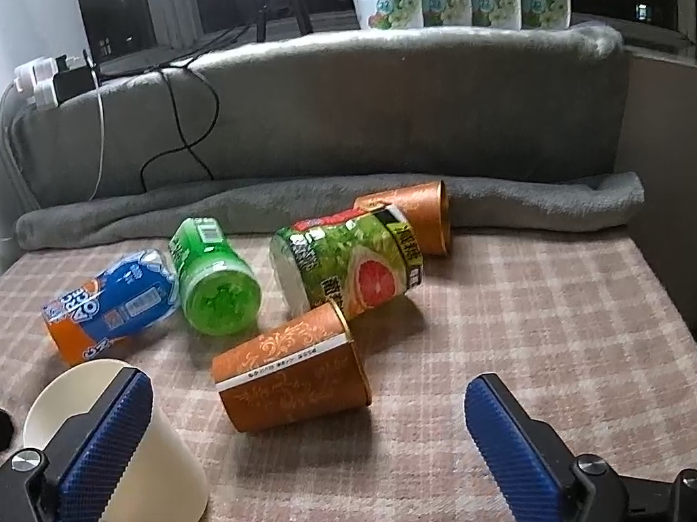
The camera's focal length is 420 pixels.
Operator: How long is it, the orange patterned cup?
Robot: It's 0.083 metres long.
Operator: What width must the gripper clear to close on the orange patterned cup?
Robot: I'd estimate 0.058 metres.
Operator: depth of the orange patterned cup
Robot: Estimated at 0.227 metres.
